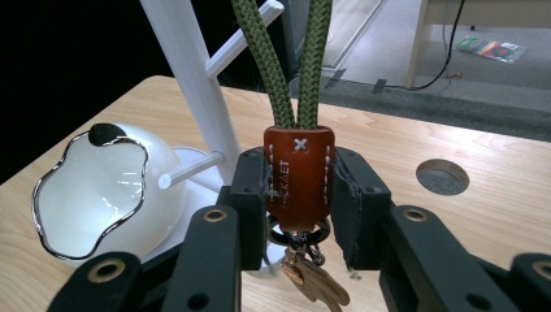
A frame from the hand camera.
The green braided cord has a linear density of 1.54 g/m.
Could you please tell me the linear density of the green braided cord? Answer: 1.54 g/m
Estimate the distance that separates the surface at column 549, row 195 and the surface at column 82, row 187. Answer: ~46.0 cm
camera to the surface at column 176, row 118 distance pls Answer: ~45.2 cm
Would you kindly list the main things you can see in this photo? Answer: Gripper, cord with leather piece and charms, white stand, white cup or bowl, table
What is the distance between the surface at column 520, row 61 and the pole @ column 189, row 72, measured point to point? Answer: ~186.5 cm
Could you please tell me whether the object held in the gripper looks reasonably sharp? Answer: Yes, the held object looks reasonably sharp, though the image is a little grainy.
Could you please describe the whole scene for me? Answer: A dark gripper is holding a reddish-brown leather piece attached to a green braided cord, with metal charms hanging below it. Behind it is a light wooden table with a white stand with pegs and a white cup or bowl with a shiny dark rim. A plastic packet and a black cable can be seen in the background.
Can you tell how far the pole @ column 189, row 72 is from the camera? Answer: ~13.8 cm
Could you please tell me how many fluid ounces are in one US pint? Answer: There are 16 US fluid ounces in one US pint.
